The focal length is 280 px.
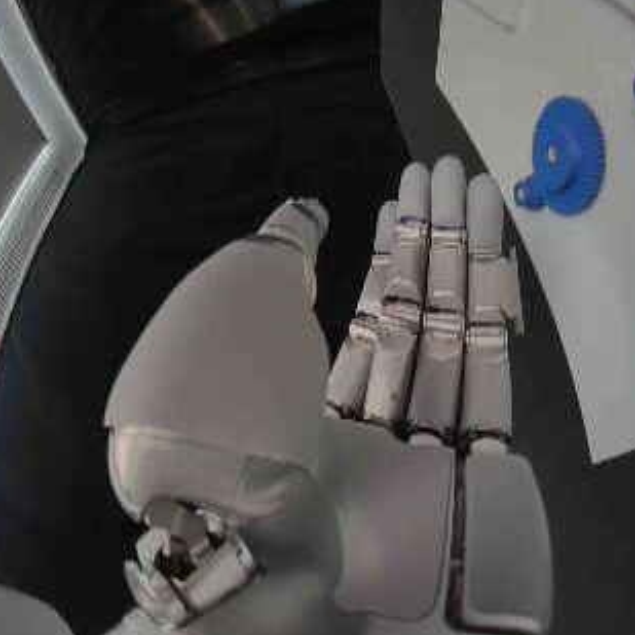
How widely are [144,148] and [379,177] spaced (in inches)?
45.62

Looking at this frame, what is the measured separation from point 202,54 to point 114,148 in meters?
0.70

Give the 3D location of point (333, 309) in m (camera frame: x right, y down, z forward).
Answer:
(0.042, -0.018, 0.730)

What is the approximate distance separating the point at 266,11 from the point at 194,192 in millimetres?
704

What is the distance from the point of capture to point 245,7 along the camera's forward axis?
2.749ft

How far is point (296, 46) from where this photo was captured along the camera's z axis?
39.89 inches

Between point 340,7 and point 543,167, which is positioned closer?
point 543,167

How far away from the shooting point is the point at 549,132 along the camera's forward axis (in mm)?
123

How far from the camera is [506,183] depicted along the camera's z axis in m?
0.21

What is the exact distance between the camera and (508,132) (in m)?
0.19

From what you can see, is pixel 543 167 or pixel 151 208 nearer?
pixel 543 167

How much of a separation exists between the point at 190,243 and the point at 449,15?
0.90m

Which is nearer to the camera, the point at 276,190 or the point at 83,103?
the point at 276,190

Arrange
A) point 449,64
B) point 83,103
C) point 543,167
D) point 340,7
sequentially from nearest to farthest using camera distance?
point 543,167, point 449,64, point 340,7, point 83,103

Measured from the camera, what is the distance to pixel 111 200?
3.485 ft

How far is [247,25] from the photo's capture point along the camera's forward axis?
2.998 feet

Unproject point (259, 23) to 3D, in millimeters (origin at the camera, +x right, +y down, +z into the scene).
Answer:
(-247, -1012, 911)

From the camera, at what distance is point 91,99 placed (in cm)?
109.4

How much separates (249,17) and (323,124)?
0.54 meters

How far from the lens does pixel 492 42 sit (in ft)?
0.55

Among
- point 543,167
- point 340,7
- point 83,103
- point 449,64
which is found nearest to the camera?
point 543,167

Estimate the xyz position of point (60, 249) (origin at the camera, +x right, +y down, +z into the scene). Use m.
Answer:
(-1.324, -0.218, 1.051)

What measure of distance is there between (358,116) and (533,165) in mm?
943
